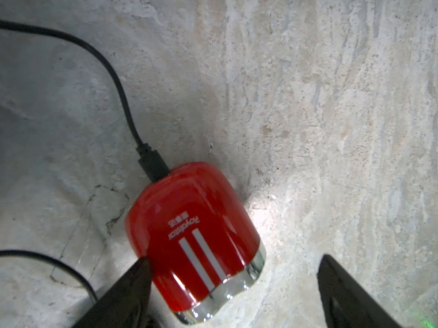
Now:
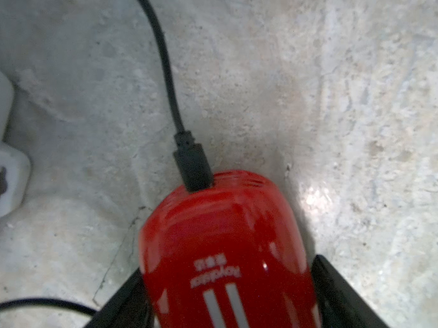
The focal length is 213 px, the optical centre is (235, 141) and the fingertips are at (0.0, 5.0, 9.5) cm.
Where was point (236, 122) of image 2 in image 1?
[171, 115]
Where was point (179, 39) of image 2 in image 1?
[126, 58]
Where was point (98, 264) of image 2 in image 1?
[57, 241]
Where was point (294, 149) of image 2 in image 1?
[214, 132]
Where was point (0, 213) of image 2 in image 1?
out of view
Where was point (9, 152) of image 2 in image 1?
out of view
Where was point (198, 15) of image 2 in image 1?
[139, 42]
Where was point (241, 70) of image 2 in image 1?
[172, 79]
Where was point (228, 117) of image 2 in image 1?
[165, 112]
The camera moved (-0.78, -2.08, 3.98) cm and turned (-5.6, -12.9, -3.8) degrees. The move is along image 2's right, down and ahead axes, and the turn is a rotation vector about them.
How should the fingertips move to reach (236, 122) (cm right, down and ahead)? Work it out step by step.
Same point in image 1: (171, 115)
Lens distortion: small
With the camera's turn undone = (171, 115) rotated by (5.6, 12.9, 3.8) degrees = (223, 92)
Shift in y = 92 − 122 = -30 px
Pixels from centre = 92 − 141 = -49 px
Depth = (focal length × move down − pixels from centre × move ahead) / shift = (213 × (-2.08) − (-49) × 3.98) / (-30) = (-443.04 − (-195.02)) / (-30) = -248.02 / (-30) = 8.3 cm
Right of the camera = (x − centre x) × depth / focal length = (236 − 235) × 8.3 / 213 = 0.0 cm
Down from the camera = (y − centre y) × depth / focal length = (122 − 141) × 8.3 / 213 = -0.7 cm
Offset = (right, down, depth) − fingertips = (0.0, -0.7, 8.3) − (0.0, 5.0, 9.5) = (0.0, -5.7, -1.2) cm
Is that point where the fingertips would close? no
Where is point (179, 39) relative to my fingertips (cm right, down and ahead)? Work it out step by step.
Same point in image 1: (126, 58)
Lens distortion: small
With the camera's turn undone = (126, 58) rotated by (5.6, 12.9, 3.8) degrees = (184, 36)
Shift in x = 184 − 179 = 5 px, too small to triangulate
Depth by eye ≈ 8.3 cm
Right of the camera ≈ -2.2 cm
Down from the camera ≈ -3.7 cm
Offset = (right, down, depth) − fingertips = (-2.2, -3.7, 8.3) − (0.0, 5.0, 9.5) = (-2.2, -8.7, -1.2) cm
Is that point where the fingertips would close? no
